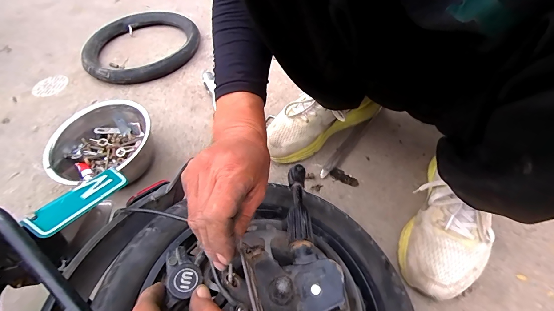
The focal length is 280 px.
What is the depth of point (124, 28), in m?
0.794
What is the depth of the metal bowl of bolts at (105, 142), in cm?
53.3
